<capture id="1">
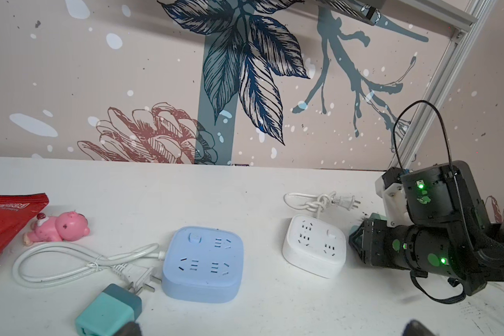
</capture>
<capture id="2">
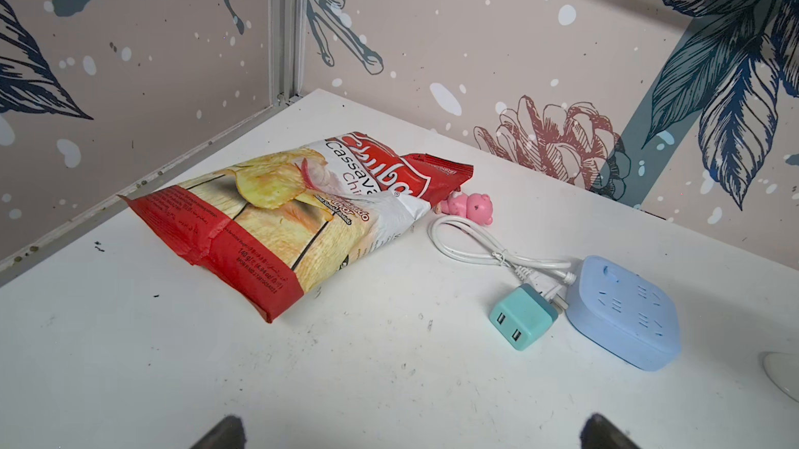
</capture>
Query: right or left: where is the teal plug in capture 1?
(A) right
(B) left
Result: B
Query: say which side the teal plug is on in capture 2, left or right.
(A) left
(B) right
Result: B
